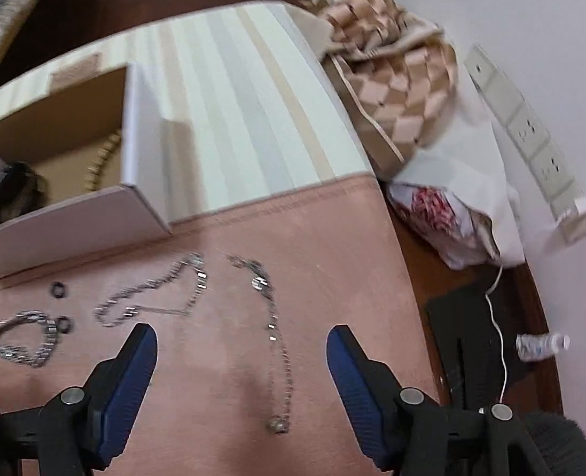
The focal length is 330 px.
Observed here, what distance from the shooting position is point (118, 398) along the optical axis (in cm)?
6.4

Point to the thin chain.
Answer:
(152, 294)

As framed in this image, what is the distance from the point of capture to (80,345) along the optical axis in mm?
187

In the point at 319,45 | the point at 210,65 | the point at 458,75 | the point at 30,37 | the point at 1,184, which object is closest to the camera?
the point at 1,184

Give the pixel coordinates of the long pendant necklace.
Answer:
(275, 341)

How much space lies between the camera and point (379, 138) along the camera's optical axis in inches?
24.03

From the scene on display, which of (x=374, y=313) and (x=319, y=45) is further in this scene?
(x=319, y=45)

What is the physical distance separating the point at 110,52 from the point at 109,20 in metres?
1.27

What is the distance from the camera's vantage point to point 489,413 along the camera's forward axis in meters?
0.06

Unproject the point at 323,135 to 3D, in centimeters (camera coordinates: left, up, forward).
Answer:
(-2.7, 8.3, 25.9)

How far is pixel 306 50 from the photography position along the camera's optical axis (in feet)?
1.01

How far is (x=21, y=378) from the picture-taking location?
0.17 m

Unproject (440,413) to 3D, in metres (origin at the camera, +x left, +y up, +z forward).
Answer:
(-0.037, -0.040, 0.064)

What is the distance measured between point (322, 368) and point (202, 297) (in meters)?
0.09

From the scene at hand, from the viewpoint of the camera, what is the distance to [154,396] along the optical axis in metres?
0.18

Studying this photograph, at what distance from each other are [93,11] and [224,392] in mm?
1873

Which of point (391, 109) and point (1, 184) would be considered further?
point (391, 109)

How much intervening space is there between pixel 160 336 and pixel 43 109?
8.29 inches

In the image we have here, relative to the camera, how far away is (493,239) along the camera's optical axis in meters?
0.51
